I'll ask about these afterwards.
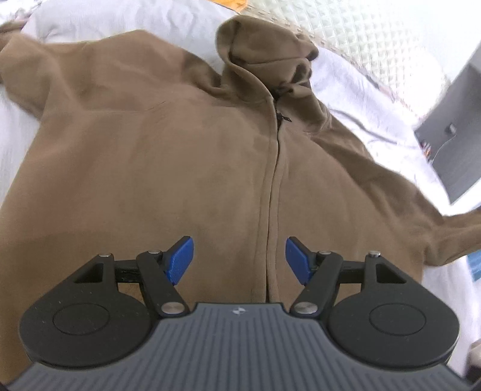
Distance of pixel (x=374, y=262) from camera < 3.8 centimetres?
No
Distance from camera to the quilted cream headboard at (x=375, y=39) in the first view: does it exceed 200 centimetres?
No
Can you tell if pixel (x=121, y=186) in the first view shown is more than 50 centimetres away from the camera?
No
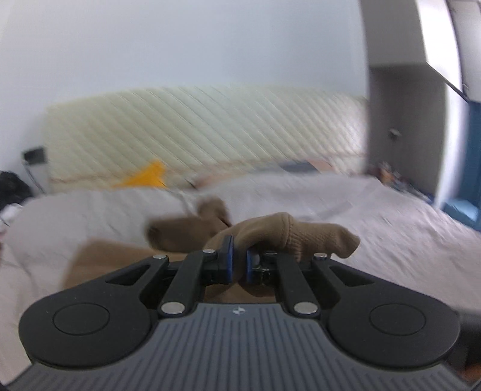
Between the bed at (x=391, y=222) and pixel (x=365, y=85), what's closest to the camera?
The bed at (x=391, y=222)
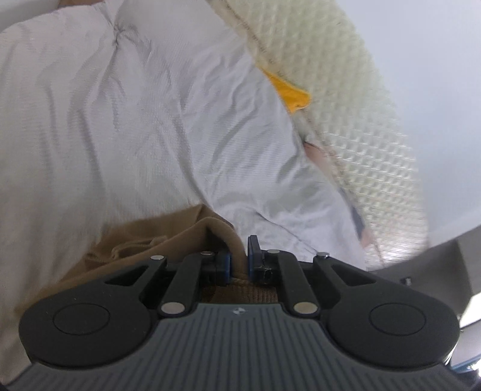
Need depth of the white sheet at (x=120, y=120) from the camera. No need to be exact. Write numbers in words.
Thirty-eight centimetres
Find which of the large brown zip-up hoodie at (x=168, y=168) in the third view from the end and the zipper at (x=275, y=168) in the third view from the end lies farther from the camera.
The zipper
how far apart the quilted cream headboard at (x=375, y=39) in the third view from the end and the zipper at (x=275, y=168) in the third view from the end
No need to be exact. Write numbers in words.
Ninety-seven centimetres
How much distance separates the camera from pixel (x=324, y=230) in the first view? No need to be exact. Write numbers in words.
Twenty-seven centimetres
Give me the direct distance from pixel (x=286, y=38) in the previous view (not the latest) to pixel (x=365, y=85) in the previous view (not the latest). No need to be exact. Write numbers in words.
Sixty-four centimetres
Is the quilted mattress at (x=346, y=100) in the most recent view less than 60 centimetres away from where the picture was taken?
No
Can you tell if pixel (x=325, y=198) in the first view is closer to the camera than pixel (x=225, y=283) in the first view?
No
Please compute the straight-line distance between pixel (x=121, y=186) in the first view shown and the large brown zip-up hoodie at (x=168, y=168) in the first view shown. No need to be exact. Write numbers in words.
Six centimetres
